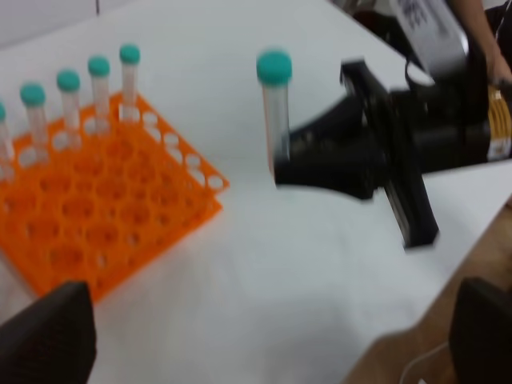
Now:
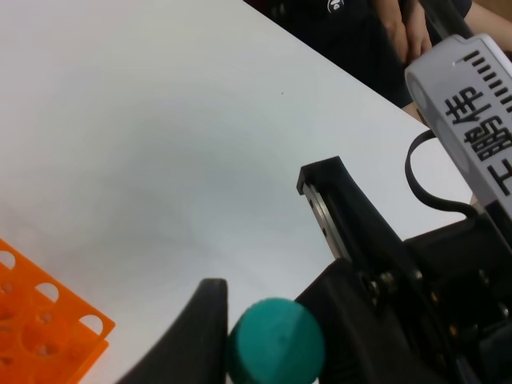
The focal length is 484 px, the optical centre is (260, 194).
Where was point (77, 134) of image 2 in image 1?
[213, 103]
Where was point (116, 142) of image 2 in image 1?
[236, 109]
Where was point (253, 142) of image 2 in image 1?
hidden
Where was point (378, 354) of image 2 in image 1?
on the gripper
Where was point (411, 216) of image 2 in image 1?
[445, 184]
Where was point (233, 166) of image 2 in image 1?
hidden
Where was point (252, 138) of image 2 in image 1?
hidden
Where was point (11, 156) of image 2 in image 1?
[174, 110]
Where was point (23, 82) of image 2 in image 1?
[184, 70]
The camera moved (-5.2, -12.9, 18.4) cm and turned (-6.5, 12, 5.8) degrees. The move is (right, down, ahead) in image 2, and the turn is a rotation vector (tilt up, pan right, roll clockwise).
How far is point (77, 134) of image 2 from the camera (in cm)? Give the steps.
In image 1: (213, 103)
Lens distortion: small
Corrected for the turn = (213, 103) rotated by (6.5, -12, -5.8) degrees = (91, 50)
Shift in y = 50 - 134 = -84 px
Pixels from centre = 50 - 194 = -144 px
Depth = (focal length * move down - pixels from centre * move ahead) / shift = (484 * (-12.9) - (-144) * 18.4) / (-84) = (-6243.6 - (-2649.6)) / (-84) = -3594 / (-84) = 42.8 cm
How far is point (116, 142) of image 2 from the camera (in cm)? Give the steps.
In image 1: (236, 109)
Lens distortion: small
Corrected for the turn = (236, 109) rotated by (6.5, -12, -5.8) degrees = (118, 55)
Shift in y = 55 - 142 = -87 px
Pixels from centre = 55 - 194 = -139 px
Depth = (focal length * move down - pixels from centre * move ahead) / shift = (484 * (-12.9) - (-139) * 18.4) / (-87) = (-6243.6 - (-2557.6)) / (-87) = -3686 / (-87) = 42.4 cm
